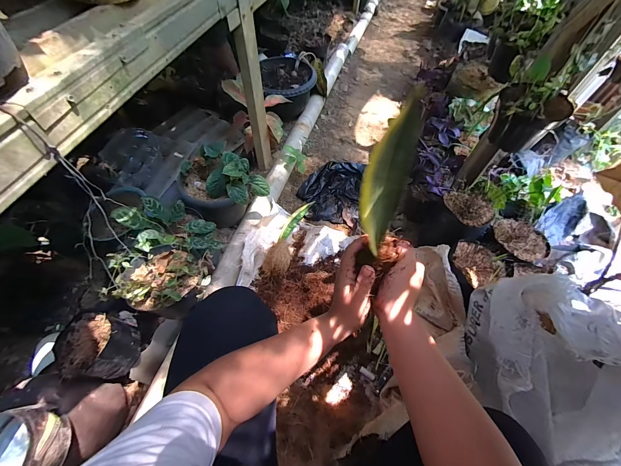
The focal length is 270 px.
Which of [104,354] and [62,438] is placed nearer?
[62,438]

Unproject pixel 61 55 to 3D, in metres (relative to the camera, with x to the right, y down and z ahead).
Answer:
(-0.375, -0.268, 0.413)

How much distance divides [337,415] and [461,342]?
38.1 cm

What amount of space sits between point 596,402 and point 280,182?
106.0 centimetres

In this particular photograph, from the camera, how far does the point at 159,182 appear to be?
108.7 cm

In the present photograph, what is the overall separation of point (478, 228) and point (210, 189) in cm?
90.8

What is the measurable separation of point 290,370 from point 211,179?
26.51 inches

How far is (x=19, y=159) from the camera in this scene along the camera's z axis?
34.8 cm

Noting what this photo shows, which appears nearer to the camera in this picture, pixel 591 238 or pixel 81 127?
pixel 81 127

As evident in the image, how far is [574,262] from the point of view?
1.001 metres

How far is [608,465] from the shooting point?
434 millimetres

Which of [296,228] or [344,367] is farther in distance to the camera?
[296,228]

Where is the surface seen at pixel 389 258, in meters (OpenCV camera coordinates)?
(0.110, 0.036, 0.377)

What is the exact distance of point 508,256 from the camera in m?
0.903

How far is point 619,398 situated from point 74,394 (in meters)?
1.057

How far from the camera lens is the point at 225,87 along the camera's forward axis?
104.9cm

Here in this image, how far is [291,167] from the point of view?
4.025 ft

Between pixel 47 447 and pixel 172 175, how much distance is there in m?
0.887

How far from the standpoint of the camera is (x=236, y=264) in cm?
88.8

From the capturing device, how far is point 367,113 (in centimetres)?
162.8

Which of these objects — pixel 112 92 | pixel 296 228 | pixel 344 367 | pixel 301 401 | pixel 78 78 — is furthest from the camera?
pixel 296 228

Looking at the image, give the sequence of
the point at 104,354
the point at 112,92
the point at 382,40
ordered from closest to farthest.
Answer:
the point at 112,92 < the point at 104,354 < the point at 382,40

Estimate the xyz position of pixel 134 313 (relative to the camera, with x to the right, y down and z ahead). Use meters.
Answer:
(-0.518, 0.239, 0.805)
